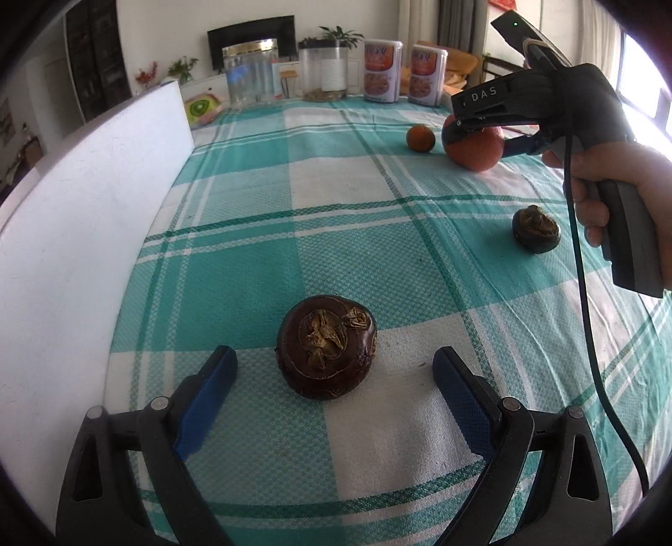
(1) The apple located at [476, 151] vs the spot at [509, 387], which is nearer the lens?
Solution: Weighing the apple located at [476, 151] against the spot at [509, 387] for camera distance, the nearer is the spot at [509, 387].
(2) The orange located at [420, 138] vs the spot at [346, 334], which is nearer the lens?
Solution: Weighing the orange located at [420, 138] against the spot at [346, 334] for camera distance, the nearer is the spot at [346, 334].
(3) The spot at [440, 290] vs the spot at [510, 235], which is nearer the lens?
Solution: Weighing the spot at [440, 290] against the spot at [510, 235] for camera distance, the nearer is the spot at [440, 290].
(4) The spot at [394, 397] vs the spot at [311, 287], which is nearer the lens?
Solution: Weighing the spot at [394, 397] against the spot at [311, 287] for camera distance, the nearer is the spot at [394, 397].
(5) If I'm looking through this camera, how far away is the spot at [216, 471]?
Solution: The distance between the lens and the spot at [216, 471] is 0.08 m.
